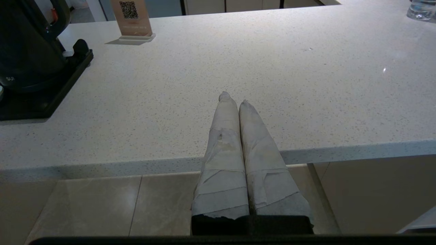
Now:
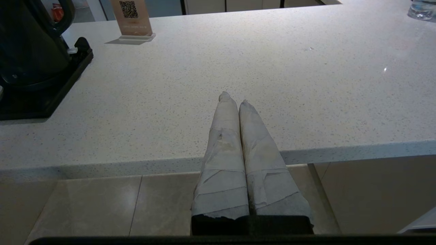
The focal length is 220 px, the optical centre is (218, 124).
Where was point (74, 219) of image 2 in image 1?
[74, 220]
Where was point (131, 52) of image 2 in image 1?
[131, 52]
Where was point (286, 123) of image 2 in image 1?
[286, 123]
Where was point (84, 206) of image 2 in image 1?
[84, 206]
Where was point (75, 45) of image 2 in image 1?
[73, 47]
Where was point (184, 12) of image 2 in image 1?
[183, 12]
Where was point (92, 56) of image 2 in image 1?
[92, 57]
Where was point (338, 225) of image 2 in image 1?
[337, 225]
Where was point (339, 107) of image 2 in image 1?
[339, 107]
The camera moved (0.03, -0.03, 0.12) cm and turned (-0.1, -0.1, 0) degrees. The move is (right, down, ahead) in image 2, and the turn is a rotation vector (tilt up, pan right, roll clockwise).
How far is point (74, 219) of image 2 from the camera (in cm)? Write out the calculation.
In image 1: (74, 220)
Lens distortion: small
Without the rotation = (74, 220) rotated by (0.1, 0.1, 0) degrees = (75, 219)
Parallax in x = 75 − 74 = 1 px, too small to triangulate
Estimated depth ≈ 111.8 cm
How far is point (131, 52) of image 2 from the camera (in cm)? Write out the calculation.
In image 1: (131, 52)
Lens distortion: small
Without the rotation = (131, 52) rotated by (0.1, 0.1, 0) degrees = (131, 52)
Parallax in x = 131 − 131 = 0 px, too small to triangulate
Estimated depth ≈ 55.7 cm
